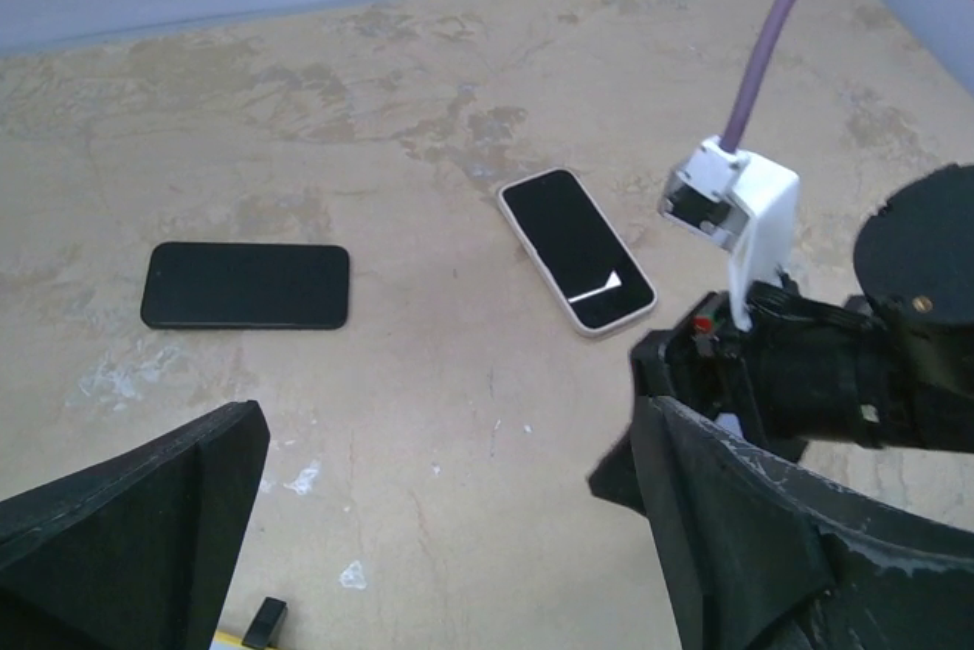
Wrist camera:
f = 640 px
<question>How much approach distance remains between the fingertips and the black phone at column 245, row 285, in cm?</question>
<answer>24.8</answer>
<question>Could you tell me how far to the left or right the black phone at column 245, row 285 is from the fingers, in cm? Positive means left.</question>
<answer>17.1</answer>
<question>After going 10cm forward, am I still short of the white-edged phone at column 577, row 250? Write 1 for yes and 0 for no.</question>
<answer>1</answer>
<question>Please report the left/right offset of the white-edged phone at column 577, row 250 from the gripper. (Unit: cm) Use signs: + is left.</question>
<answer>-8.4</answer>
